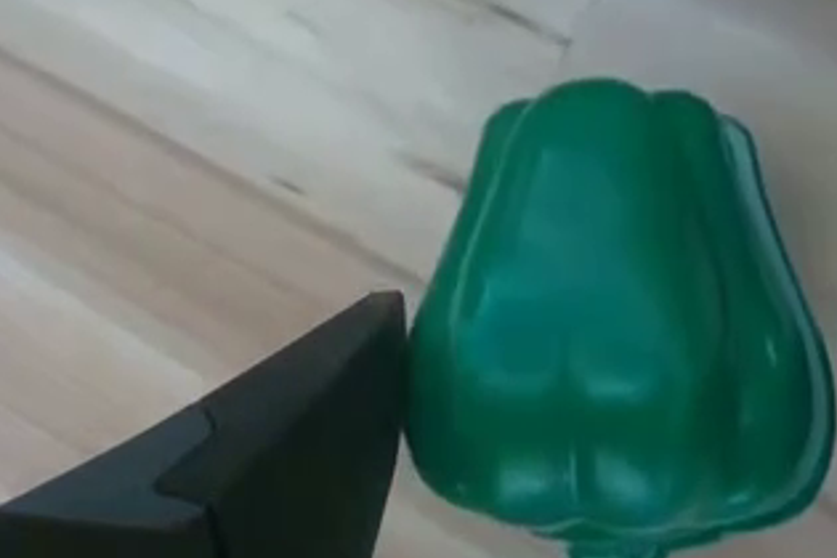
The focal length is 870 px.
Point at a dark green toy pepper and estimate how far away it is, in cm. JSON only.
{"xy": [623, 418], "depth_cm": 8.3}
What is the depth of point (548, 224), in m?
0.090
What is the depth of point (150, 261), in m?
0.147
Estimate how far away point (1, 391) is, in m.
0.155
